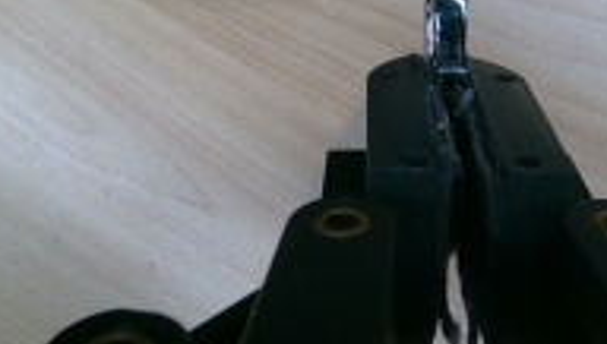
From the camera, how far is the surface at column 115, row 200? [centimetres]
25.2 centimetres from the camera.
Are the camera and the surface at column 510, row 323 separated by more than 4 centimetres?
Yes
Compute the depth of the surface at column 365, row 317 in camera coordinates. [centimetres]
Depth: 6.2 centimetres.
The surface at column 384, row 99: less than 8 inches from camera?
Yes
